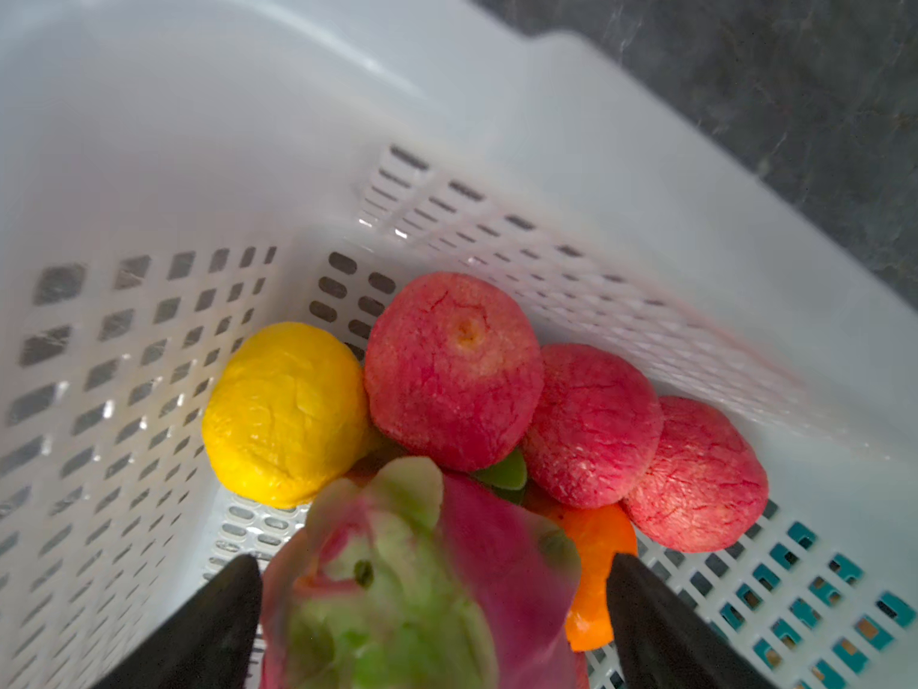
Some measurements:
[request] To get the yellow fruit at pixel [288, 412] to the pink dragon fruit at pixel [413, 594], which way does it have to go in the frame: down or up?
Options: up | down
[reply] down
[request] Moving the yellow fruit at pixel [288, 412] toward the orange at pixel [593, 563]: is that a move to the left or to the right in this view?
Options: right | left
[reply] right
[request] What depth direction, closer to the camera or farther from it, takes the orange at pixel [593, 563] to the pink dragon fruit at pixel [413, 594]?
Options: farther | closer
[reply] closer
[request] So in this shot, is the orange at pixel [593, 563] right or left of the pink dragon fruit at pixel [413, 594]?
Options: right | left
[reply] right
